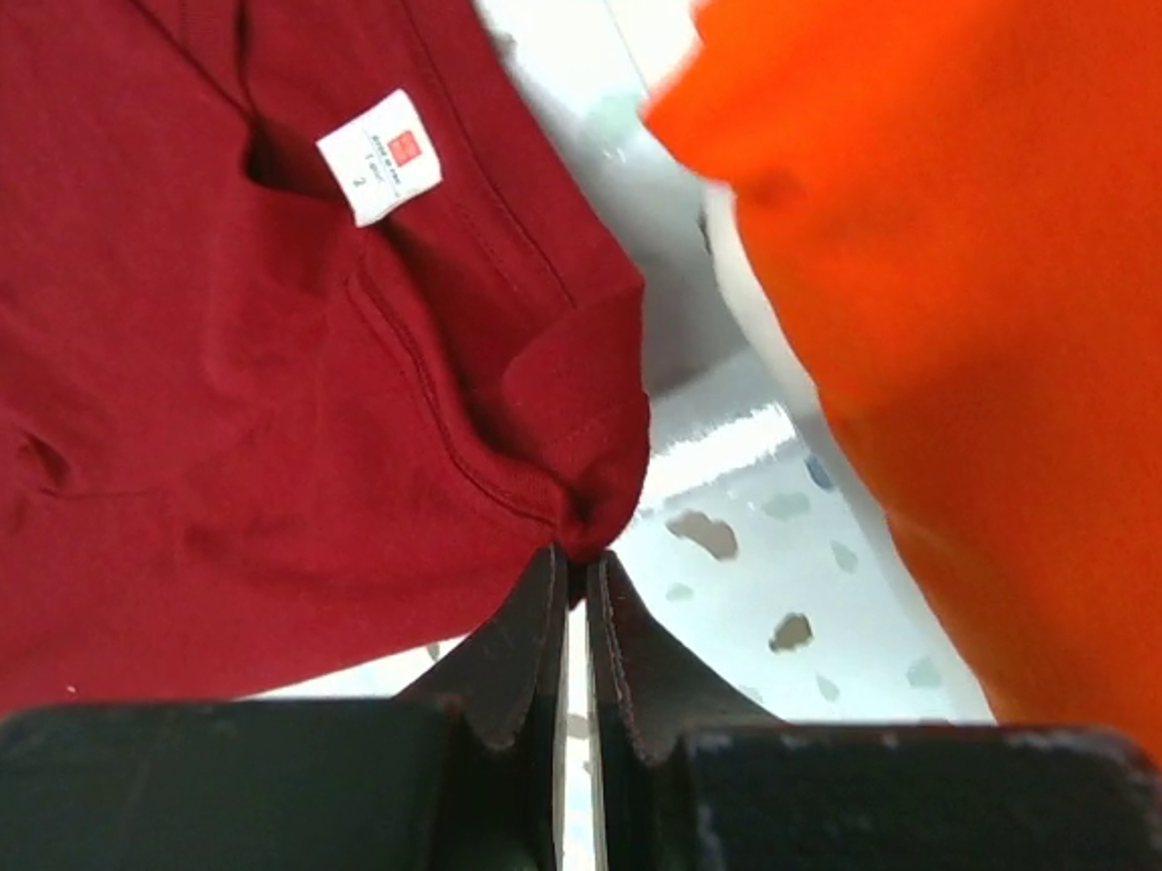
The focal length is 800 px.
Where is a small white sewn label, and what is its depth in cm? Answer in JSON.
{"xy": [382, 160], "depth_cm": 19.2}
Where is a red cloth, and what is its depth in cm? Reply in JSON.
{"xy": [253, 442], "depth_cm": 25.4}
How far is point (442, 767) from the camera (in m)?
0.04
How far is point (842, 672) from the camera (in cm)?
21.1
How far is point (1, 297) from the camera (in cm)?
27.2
